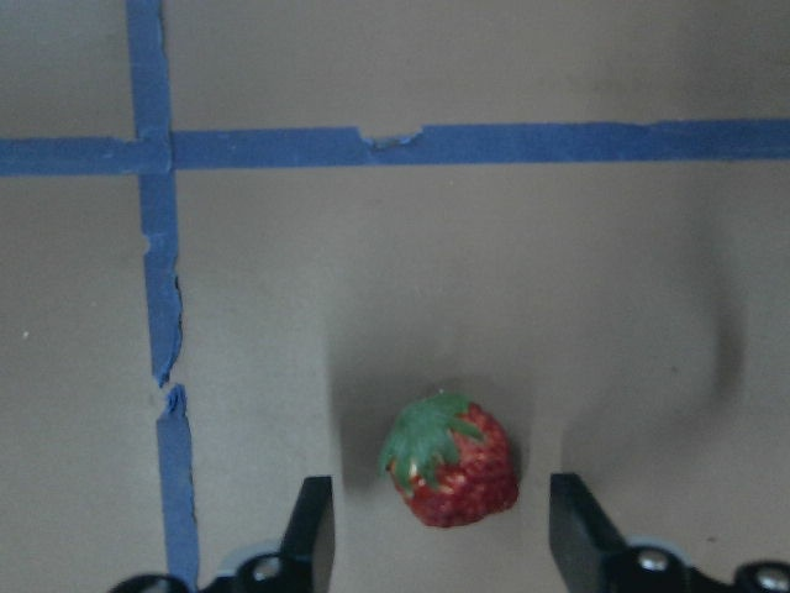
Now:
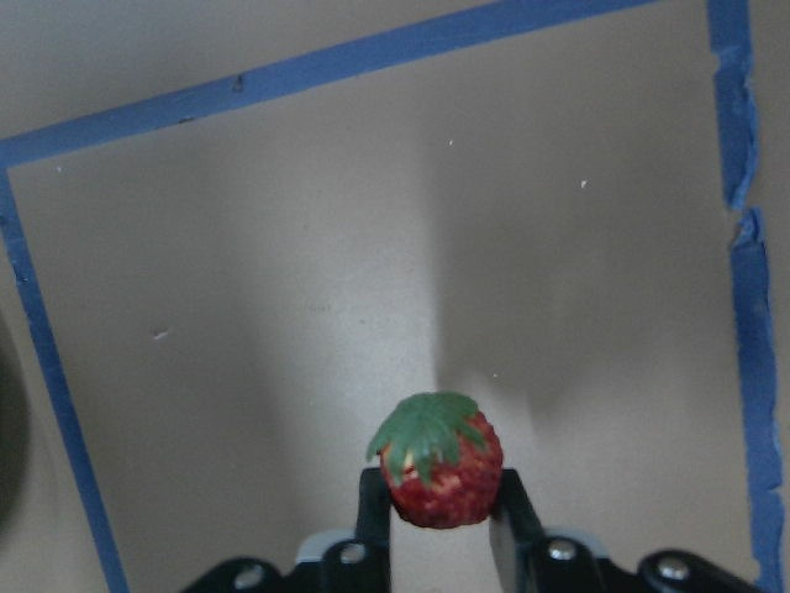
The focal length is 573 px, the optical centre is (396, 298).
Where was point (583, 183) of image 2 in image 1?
[25, 334]
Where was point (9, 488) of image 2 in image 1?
out of view
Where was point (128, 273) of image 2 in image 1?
out of view
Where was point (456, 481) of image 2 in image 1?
moved
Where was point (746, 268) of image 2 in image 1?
[172, 440]
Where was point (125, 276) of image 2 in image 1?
out of view
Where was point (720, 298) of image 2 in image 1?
[149, 465]
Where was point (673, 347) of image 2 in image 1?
[108, 505]
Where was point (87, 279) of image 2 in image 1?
out of view
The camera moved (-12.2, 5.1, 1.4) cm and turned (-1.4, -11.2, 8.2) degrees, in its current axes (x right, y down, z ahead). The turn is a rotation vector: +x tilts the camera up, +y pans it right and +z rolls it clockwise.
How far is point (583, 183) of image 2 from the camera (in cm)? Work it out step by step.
Match in image 1: (25, 334)
Lens distortion: small
Without the rotation = (25, 334) rotated by (1.4, 11.2, -8.2) degrees = (175, 357)
Shift in x = 175 - 583 = -408 px
Pixels from centre = 175 - 396 = -221 px
Depth = (focal length * move right - pixels from centre * move ahead) / shift = (573 * (-12.2) - (-221) * 1.4) / (-408) = (-6990.6 - (-309.4)) / (-408) = -6681.2 / (-408) = 16.4 cm
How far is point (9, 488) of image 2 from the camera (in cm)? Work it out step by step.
Match in image 1: out of view, so can't triangulate
Depth by eye ≈ 23.2 cm
